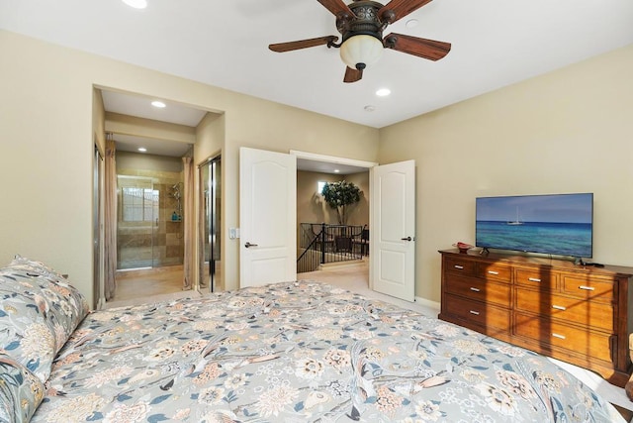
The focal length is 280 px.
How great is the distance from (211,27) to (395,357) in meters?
2.59

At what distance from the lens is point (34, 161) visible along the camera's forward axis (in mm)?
2385

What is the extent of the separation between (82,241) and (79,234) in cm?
7

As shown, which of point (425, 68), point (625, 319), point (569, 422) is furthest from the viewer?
point (425, 68)

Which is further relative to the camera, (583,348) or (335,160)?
(335,160)

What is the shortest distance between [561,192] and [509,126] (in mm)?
908

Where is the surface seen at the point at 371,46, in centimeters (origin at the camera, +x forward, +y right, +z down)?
(171, 33, -100)

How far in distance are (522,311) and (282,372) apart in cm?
275

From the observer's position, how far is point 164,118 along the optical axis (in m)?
4.27

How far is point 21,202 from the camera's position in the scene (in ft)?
7.66

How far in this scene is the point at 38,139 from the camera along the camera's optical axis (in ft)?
7.88

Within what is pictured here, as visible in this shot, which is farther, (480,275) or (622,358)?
(480,275)

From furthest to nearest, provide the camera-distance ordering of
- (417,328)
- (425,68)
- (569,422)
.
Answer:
(425,68), (417,328), (569,422)

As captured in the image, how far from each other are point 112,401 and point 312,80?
121 inches

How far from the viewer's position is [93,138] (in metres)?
2.67

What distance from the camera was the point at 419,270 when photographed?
4.19 metres

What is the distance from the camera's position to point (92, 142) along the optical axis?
2625 millimetres

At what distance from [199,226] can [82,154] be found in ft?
7.33

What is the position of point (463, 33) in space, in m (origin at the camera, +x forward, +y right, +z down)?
(2.26, 1.18, -1.42)

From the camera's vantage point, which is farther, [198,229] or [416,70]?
[198,229]

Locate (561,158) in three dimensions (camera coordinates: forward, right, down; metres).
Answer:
(2.87, 2.48, -0.54)

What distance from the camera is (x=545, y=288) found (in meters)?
2.60

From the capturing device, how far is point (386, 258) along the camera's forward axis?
4531 millimetres
